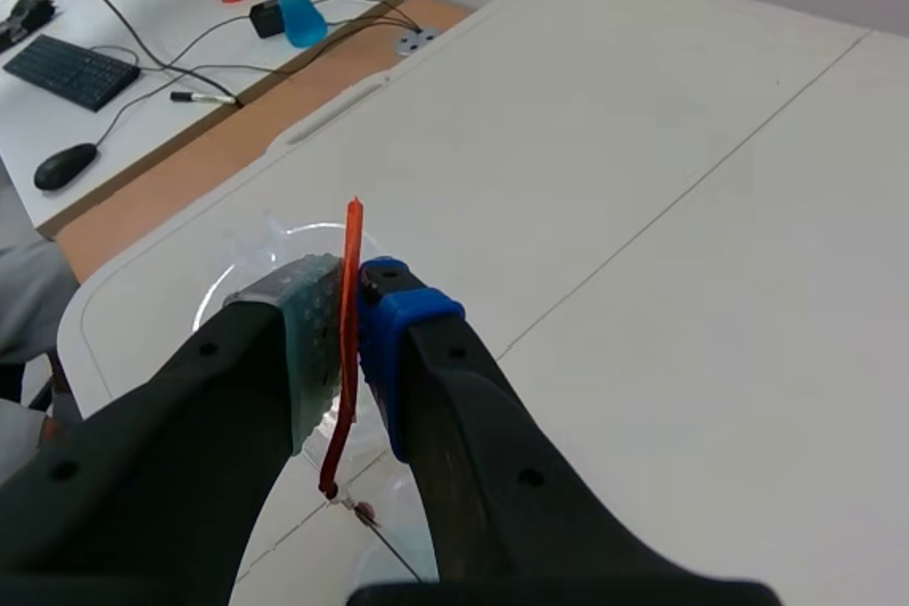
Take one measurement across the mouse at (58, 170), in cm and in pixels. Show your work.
Actual size ≈ 10.6 cm
Edges: (37, 187), (93, 145)
Apparent size = √((93 − 37)² + (187 − 145)²) = 70 px
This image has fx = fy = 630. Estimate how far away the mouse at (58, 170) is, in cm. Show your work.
Depth = focal length × actual size / apparent size = 630 × 10.6 / 70 = 95.4 cm
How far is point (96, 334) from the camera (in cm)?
41.5
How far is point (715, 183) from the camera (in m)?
0.365
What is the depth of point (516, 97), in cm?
46.1
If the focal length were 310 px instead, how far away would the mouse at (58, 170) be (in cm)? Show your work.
Depth = focal length × actual size / apparent size = 310 × 10.6 / 70 = 46.9 cm
